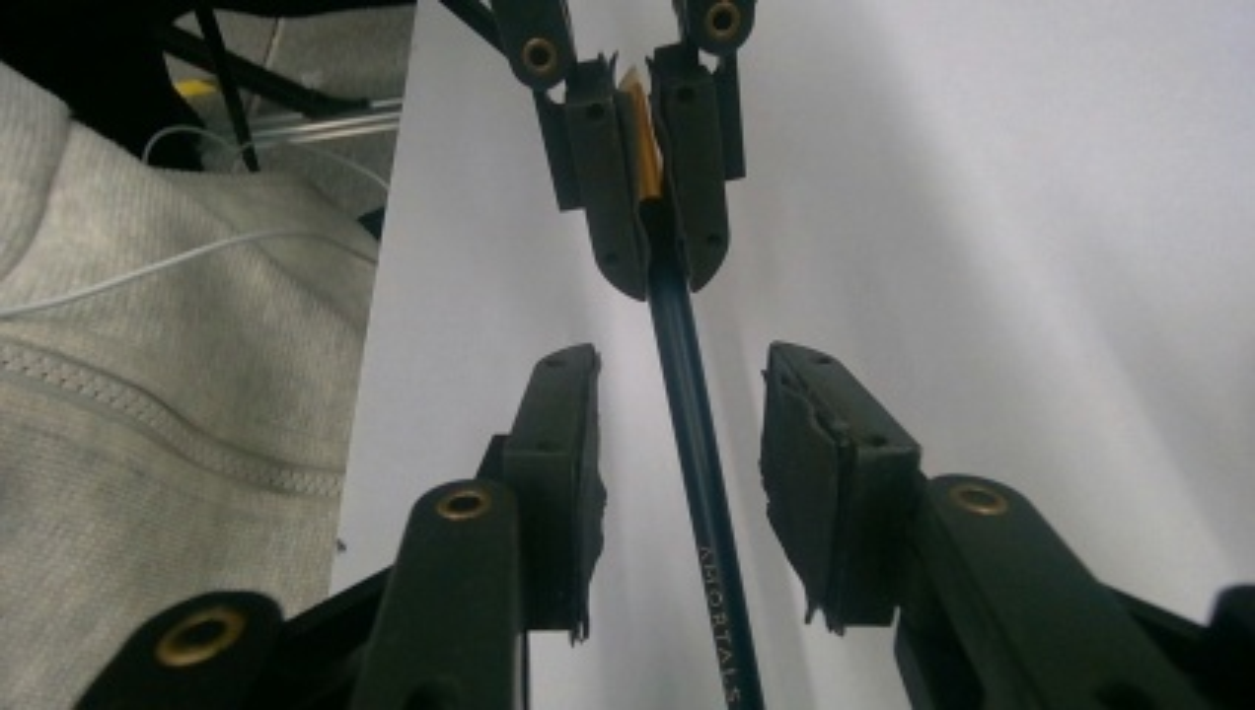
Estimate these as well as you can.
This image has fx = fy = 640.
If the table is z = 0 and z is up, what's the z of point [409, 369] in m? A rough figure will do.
roughly 0.00 metres

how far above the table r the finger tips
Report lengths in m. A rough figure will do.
roughly 0.05 metres

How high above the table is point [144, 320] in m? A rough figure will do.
roughly 0.02 metres

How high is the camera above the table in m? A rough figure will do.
roughly 0.15 metres

